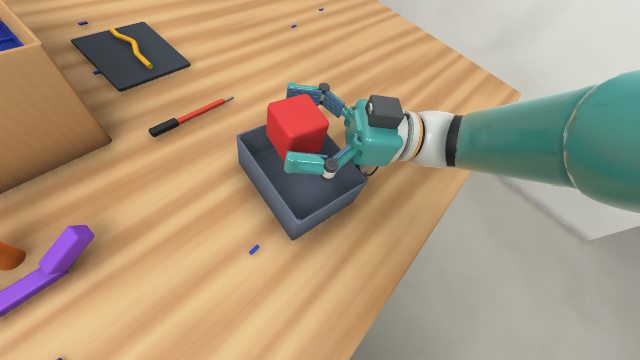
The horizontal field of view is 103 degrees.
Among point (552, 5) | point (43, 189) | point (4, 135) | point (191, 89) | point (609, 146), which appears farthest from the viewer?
point (552, 5)

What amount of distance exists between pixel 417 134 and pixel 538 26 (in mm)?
1259

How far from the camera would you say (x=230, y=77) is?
0.457 meters

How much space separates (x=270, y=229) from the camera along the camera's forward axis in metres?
0.331

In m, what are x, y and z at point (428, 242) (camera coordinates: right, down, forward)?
(0.513, 0.296, 1.220)

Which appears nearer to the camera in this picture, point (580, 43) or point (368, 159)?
point (368, 159)

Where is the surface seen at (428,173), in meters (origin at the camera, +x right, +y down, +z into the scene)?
(0.184, -0.011, 0.439)

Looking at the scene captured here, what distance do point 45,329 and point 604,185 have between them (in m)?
0.436

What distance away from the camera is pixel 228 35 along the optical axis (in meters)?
0.517

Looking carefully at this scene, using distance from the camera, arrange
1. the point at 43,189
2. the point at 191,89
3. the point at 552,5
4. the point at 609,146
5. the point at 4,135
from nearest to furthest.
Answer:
the point at 609,146, the point at 4,135, the point at 43,189, the point at 191,89, the point at 552,5

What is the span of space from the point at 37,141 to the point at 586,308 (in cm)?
193.3

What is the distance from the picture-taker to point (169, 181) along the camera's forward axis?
33.6cm

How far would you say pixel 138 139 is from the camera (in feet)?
1.172

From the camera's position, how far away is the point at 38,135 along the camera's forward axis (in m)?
0.276

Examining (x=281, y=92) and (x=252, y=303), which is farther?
(x=281, y=92)

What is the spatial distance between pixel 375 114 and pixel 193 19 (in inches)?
18.55

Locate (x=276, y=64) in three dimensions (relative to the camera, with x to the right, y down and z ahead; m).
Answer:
(-0.085, -0.225, 0.502)

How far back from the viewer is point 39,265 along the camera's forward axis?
9.65 inches

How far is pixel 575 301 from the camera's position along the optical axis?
4.014ft

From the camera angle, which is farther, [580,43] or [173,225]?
[580,43]

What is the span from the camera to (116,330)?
0.814ft

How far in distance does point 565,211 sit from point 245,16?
5.960 feet

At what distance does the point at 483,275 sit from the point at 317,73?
3.970ft
